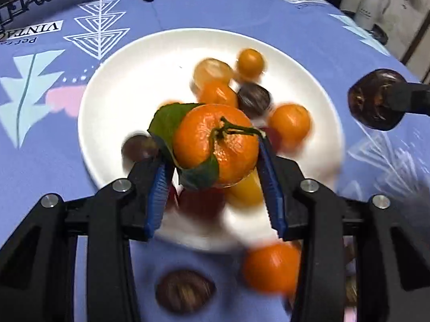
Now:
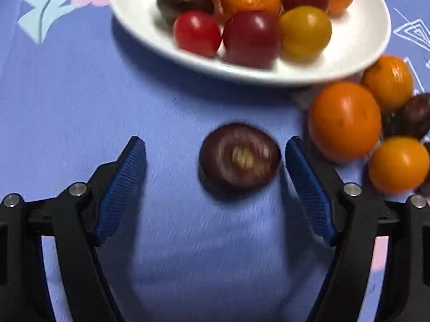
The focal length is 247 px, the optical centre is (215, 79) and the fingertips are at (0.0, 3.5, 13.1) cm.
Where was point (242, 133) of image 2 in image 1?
[187, 278]
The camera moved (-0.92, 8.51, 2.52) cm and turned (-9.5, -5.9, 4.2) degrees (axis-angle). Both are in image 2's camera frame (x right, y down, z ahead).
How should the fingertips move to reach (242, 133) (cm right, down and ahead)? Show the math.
Match in image 1: (187, 278)
Lens distortion: too large to triangulate
Depth ≈ 12.1 cm
Right of the camera = (x − centre x) × depth ÷ focal length = (242 − 215) × 12.1 ÷ 247 = 1.3 cm
Down from the camera = (y − centre y) × depth ÷ focal length = (133 − 79) × 12.1 ÷ 247 = 2.6 cm
From the fingertips = (right, down, depth) − fingertips = (1.3, 2.6, 12.1) − (0.0, 3.5, 13.1) = (1.3, -0.9, -1.0) cm
Would the fingertips close on that exact spot? yes
